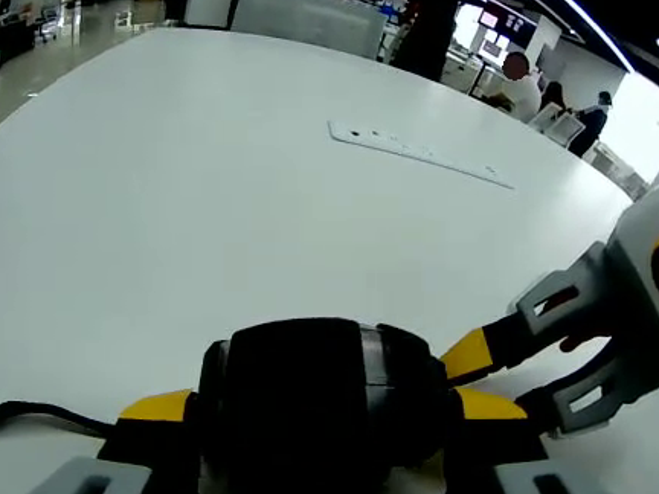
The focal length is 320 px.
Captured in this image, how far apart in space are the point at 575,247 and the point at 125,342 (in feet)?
1.782

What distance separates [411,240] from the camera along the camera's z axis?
10.49 inches

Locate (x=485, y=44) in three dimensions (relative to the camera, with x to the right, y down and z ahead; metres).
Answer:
(1.645, -2.158, 2.650)

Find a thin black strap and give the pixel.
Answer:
(11,409)

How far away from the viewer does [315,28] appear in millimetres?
781

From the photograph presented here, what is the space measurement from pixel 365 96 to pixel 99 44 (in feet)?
13.732

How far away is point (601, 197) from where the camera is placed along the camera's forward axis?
775 mm

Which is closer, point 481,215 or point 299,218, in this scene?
point 299,218

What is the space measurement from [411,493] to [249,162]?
0.911ft

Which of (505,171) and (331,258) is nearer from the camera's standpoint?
(331,258)

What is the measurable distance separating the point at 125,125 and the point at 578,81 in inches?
256.34

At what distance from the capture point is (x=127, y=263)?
0.171 m

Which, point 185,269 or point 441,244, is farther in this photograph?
point 441,244

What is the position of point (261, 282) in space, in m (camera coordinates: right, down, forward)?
(-0.041, 0.022, 0.193)

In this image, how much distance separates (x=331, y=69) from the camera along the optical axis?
0.618 meters

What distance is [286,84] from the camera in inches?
18.21

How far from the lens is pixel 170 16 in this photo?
11.865 ft

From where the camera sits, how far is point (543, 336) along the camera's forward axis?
0.415 ft
